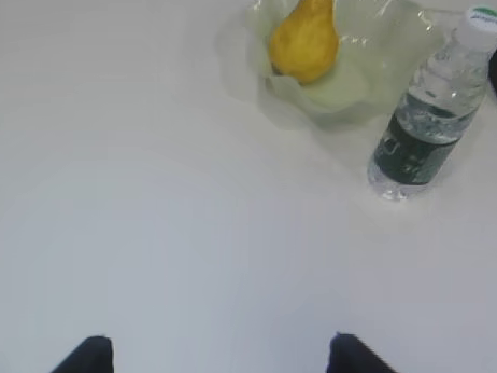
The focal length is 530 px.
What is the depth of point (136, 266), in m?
0.437
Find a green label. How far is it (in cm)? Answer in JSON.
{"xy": [410, 160], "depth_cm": 45.6}
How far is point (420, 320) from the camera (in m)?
0.432
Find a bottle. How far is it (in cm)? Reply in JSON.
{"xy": [434, 113], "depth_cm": 41.5}
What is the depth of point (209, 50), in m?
0.595
